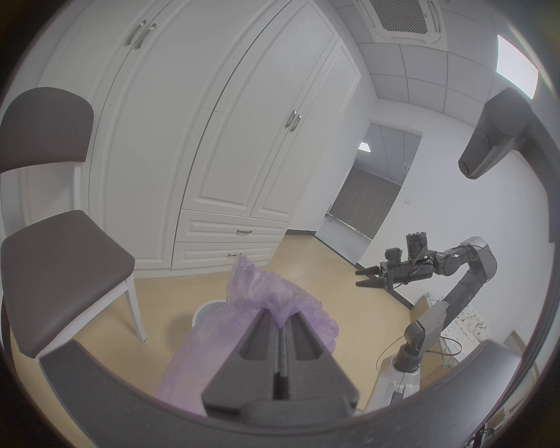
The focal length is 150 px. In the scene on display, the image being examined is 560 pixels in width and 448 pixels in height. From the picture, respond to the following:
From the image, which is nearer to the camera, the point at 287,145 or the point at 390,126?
the point at 287,145

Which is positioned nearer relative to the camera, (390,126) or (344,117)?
(344,117)

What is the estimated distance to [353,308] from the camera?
48.51 inches

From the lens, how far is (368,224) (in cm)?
601.0

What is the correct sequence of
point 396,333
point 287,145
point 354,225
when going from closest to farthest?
point 287,145
point 396,333
point 354,225

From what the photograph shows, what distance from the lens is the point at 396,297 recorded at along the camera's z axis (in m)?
1.753

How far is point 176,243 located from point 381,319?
1843 mm

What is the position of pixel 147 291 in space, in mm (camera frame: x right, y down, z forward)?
(-681, 345, 579)

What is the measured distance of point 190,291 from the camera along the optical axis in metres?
0.737

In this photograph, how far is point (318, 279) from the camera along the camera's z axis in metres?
1.474

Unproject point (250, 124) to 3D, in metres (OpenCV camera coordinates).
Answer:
(-0.134, -0.458, 0.607)

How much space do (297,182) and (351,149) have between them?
1.888 metres

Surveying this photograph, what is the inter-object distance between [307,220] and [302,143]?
66.49 inches

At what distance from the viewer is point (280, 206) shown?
3.379 ft

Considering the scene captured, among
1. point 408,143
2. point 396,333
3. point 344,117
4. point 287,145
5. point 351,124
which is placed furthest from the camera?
point 408,143

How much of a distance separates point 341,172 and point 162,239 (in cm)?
259.8

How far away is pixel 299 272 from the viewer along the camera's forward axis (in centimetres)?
145.3

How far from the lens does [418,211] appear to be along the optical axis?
5.439ft

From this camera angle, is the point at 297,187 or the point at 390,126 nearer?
the point at 297,187

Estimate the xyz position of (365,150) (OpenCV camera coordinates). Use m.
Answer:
(2.958, -2.539, 4.458)

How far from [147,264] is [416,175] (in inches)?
118.60

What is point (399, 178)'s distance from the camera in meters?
4.649

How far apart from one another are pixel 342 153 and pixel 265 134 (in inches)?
75.59
